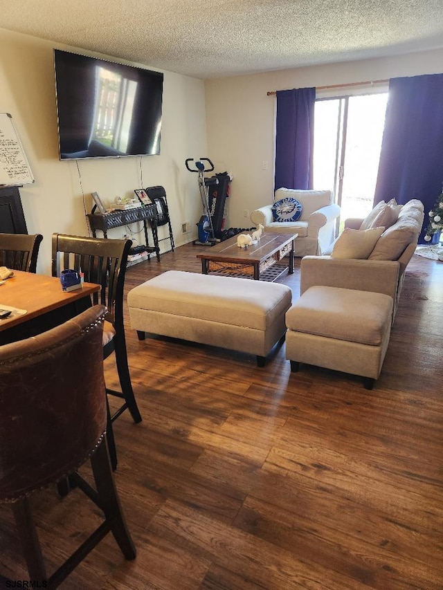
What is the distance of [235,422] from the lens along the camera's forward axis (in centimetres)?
204

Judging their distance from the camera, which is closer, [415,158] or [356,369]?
[356,369]

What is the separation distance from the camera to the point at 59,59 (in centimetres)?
351

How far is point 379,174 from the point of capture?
212 inches

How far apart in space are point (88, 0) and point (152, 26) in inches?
31.3

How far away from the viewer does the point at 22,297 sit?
150 cm

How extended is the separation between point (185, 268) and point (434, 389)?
3.25m

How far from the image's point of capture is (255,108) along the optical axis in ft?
19.6

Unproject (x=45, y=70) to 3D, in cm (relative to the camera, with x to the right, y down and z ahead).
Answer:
(-170, -216, 368)

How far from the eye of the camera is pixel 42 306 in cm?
141

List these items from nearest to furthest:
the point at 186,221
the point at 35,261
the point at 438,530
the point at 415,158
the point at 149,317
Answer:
the point at 438,530 < the point at 35,261 < the point at 149,317 < the point at 415,158 < the point at 186,221

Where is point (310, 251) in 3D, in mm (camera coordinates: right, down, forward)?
(1144, -561, 4910)

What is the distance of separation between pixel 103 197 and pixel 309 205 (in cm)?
276

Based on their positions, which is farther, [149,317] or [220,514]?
[149,317]

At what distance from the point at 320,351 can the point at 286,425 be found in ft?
1.75

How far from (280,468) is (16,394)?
4.19 ft

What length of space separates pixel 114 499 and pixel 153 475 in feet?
1.52

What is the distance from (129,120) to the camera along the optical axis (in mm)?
4578

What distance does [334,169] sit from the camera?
5805 millimetres

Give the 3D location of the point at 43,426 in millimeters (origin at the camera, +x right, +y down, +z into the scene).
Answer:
(-447, 331, 961)

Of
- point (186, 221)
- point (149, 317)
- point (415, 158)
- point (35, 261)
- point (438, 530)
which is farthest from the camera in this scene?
point (186, 221)

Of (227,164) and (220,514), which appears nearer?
(220,514)

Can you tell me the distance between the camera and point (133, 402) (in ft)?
6.65
